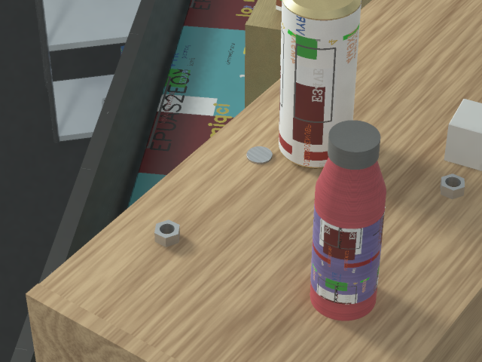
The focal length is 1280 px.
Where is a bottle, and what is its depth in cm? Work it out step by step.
Location: (348, 223)
Edge pixels: (313, 218), (382, 222)
Size in the image = √((382 − 313)² + (222 − 218)²) = 69 px
True size ≈ 4.2 cm
Depth = focal length × true size ÷ size in the image = 1280 × 4.2 ÷ 69 = 77.9 cm
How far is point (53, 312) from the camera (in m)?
0.818
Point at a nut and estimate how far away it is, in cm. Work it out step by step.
Location: (450, 182)
Edge pixels: (440, 186), (464, 186)
Size in the image = 464 − 440 = 24 px
True size ≈ 1.6 cm
Depth = focal length × true size ÷ size in the image = 1280 × 1.6 ÷ 24 = 85.3 cm
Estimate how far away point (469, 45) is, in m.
1.043
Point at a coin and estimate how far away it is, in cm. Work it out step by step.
Location: (259, 155)
Edge pixels: (246, 155), (272, 155)
Size in the image = 272 − 246 = 26 px
True size ≈ 1.9 cm
Depth = focal length × true size ÷ size in the image = 1280 × 1.9 ÷ 26 = 93.5 cm
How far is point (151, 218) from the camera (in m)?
0.883
